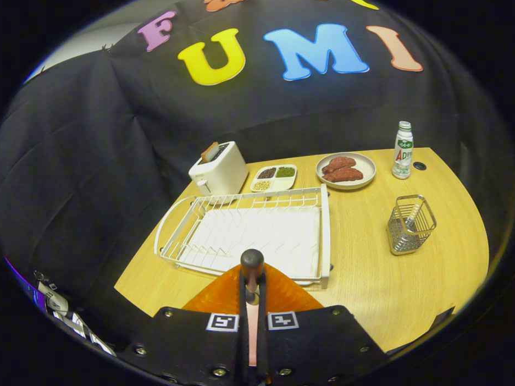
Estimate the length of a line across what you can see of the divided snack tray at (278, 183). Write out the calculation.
Real size ~ 15.6 cm
Edge pixels: (253, 179), (296, 176)
Apparent size = sqrt((296 - 253)**2 + (179 - 176)**2) = 43 px
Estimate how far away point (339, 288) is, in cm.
25.9
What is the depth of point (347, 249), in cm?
32.2
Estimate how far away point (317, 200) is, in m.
0.464
